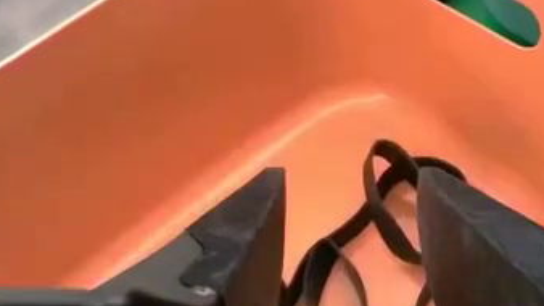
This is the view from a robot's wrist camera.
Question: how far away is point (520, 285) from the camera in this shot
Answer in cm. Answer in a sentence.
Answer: From where the picture was taken, point (520, 285) is about 6.4 centimeters away.

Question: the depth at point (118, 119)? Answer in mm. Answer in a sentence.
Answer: Point (118, 119) sits 244 millimeters from the camera.

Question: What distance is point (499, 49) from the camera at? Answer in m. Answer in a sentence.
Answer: The camera is separated from point (499, 49) by 0.198 meters.

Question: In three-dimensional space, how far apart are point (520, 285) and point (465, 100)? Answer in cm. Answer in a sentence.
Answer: The vector from point (520, 285) to point (465, 100) has a length of 18.5 centimeters.

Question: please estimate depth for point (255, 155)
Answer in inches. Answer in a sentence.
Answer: Relative to the camera, point (255, 155) sits at a depth of 11.3 inches.

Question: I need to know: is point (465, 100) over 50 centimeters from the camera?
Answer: no

